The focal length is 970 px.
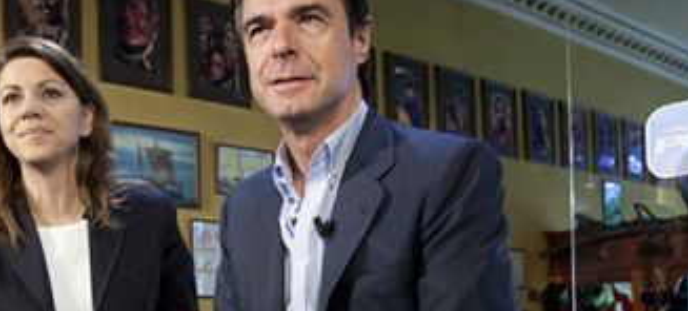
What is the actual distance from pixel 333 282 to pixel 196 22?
4644mm

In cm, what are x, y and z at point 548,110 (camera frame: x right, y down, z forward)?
(182, -40, 875)

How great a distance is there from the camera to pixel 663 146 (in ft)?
7.54

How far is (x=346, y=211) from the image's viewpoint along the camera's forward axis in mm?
1430

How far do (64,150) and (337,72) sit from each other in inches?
29.3

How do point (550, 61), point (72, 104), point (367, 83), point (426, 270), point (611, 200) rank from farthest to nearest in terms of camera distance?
point (550, 61) → point (611, 200) → point (72, 104) → point (367, 83) → point (426, 270)

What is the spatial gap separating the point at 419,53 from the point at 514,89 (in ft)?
4.08

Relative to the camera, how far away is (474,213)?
54.2 inches

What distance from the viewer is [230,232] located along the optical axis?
1.62 metres

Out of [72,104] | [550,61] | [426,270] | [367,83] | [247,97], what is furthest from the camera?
[550,61]

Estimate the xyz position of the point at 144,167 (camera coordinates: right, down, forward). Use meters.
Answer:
(-1.11, 0.06, 5.34)

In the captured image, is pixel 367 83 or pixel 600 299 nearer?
pixel 367 83

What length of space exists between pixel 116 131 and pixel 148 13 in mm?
757

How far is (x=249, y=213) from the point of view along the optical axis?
1.58 metres

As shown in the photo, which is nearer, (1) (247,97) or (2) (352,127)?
(2) (352,127)

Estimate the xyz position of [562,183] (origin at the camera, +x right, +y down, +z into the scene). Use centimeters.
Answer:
(196, 26, 878)

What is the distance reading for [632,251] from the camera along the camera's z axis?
2.46 metres

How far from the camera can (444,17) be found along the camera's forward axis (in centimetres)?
788

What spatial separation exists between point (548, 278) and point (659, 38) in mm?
5878

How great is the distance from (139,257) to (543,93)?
7.11m

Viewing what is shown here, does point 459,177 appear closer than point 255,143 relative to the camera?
Yes

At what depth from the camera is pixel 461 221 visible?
4.49 feet

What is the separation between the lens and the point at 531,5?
8538 mm
